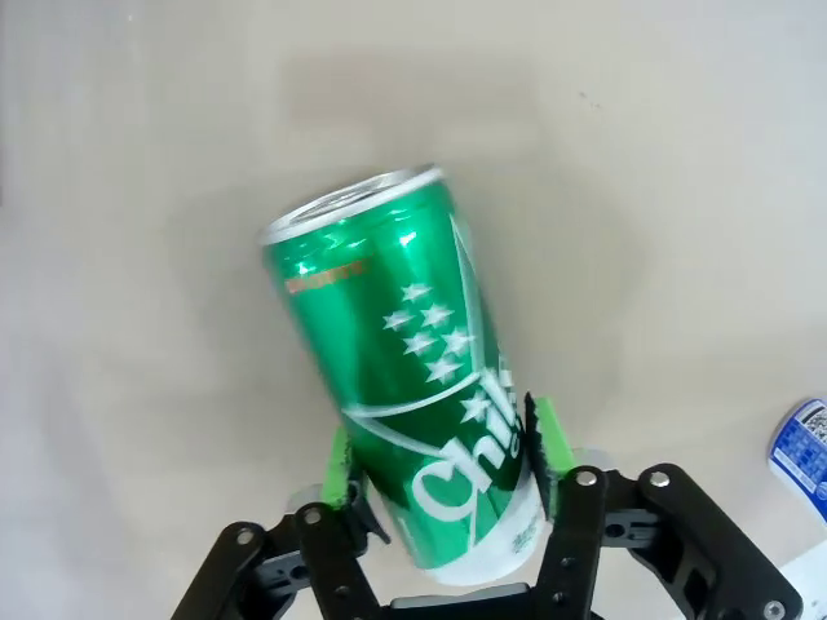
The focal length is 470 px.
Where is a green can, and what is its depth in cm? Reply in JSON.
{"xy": [368, 264], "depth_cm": 9.6}
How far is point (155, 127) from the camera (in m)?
0.12
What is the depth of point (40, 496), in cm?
17.3
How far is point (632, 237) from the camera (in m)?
0.15
